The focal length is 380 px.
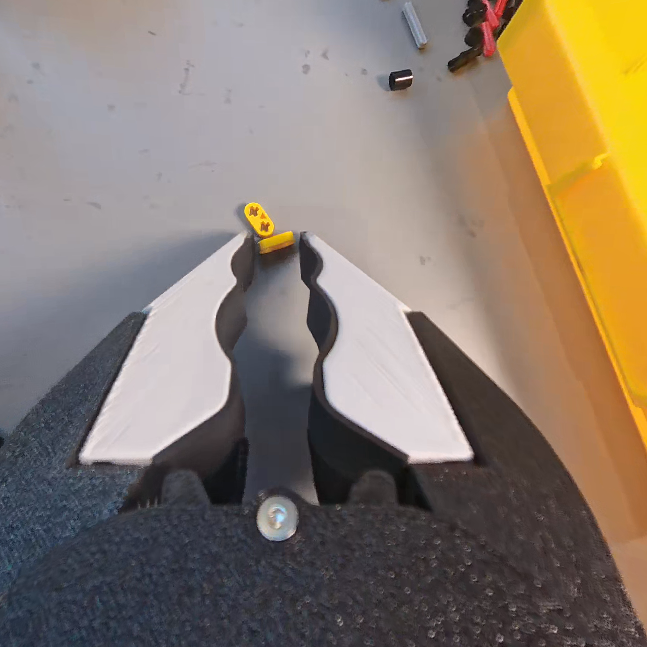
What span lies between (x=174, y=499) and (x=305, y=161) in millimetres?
139

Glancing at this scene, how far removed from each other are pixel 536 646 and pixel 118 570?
0.048 metres

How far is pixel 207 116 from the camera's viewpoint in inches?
5.96

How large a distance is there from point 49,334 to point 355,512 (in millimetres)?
137

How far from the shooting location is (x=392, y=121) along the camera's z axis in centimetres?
16.4

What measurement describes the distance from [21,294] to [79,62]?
0.106 m

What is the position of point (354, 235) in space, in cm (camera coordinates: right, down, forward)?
(1.2, -3.8, 15.8)

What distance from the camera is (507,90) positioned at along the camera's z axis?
0.567ft

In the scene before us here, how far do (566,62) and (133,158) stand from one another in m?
0.162

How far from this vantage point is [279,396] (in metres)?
0.149

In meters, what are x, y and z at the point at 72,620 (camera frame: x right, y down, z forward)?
(-0.029, 0.033, 0.045)

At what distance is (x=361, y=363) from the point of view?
0.274ft

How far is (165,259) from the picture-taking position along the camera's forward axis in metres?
0.145

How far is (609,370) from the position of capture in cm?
16.9

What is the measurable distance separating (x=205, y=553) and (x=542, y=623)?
4.0cm

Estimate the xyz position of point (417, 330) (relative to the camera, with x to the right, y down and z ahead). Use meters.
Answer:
(0.021, 0.001, 0.093)

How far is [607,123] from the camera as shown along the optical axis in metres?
0.118

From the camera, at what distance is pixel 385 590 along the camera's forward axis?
0.167 ft
